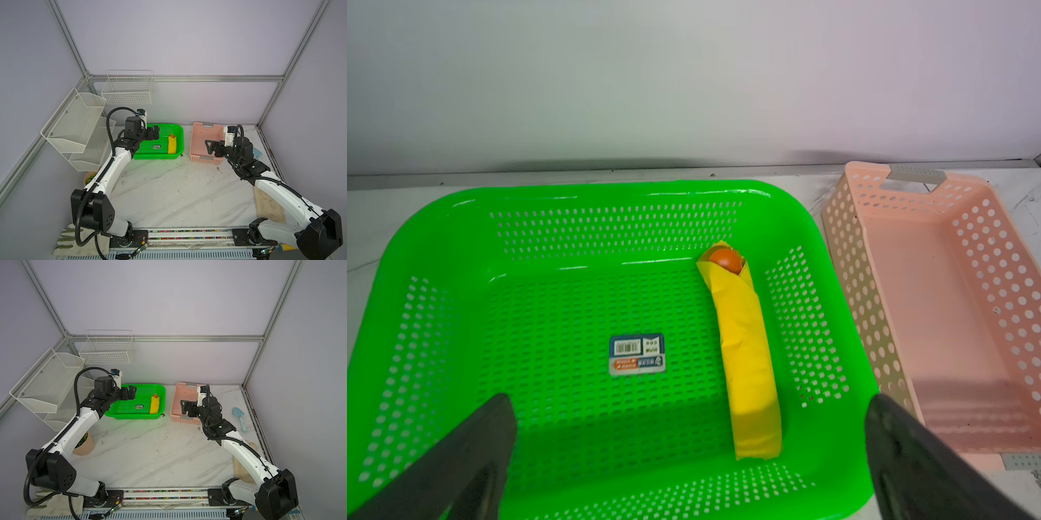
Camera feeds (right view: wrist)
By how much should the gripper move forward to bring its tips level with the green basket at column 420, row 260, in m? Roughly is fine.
About 0.18m.
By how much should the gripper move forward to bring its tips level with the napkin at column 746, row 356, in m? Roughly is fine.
About 0.19m.
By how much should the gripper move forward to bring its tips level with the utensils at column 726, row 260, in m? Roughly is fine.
About 0.27m.
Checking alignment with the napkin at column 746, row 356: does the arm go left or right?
Right.
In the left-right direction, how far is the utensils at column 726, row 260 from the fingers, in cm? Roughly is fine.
Right 4cm.
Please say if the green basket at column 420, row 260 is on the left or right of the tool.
Left.
